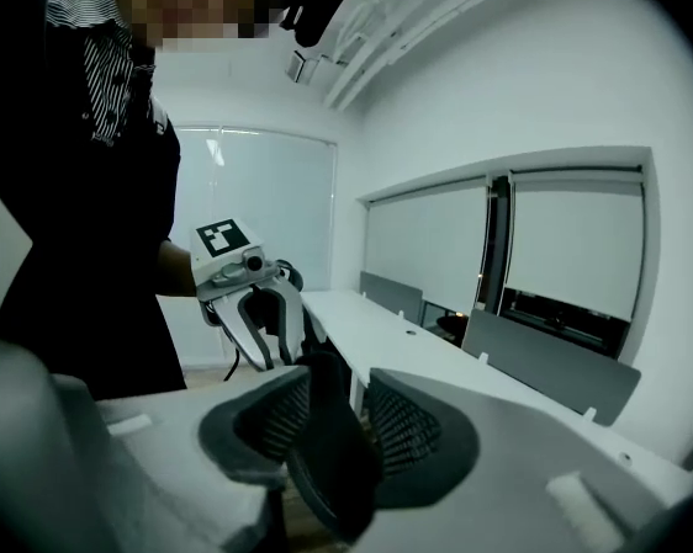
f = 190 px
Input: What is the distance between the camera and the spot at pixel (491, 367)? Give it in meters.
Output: 0.725
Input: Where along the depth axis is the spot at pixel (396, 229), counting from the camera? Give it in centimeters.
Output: 164.2
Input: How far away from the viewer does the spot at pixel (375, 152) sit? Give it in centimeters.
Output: 165.6
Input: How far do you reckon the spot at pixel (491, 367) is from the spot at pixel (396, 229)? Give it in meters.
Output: 1.288
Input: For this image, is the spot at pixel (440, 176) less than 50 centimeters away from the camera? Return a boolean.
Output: false
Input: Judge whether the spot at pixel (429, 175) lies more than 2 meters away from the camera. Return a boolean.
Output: false
